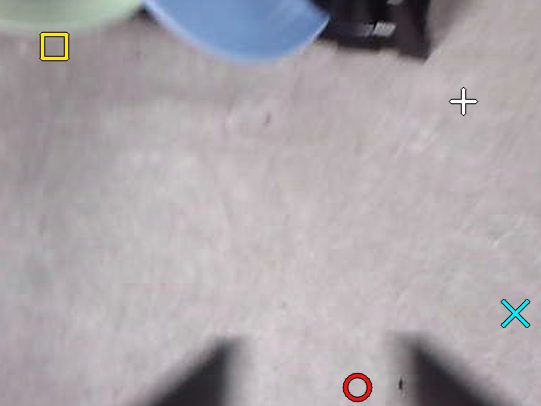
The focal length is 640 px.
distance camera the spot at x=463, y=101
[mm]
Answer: 335 mm.
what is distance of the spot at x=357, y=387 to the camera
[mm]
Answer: 338 mm.
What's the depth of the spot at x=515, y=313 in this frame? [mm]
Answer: 315 mm.
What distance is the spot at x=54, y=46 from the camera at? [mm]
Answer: 423 mm.
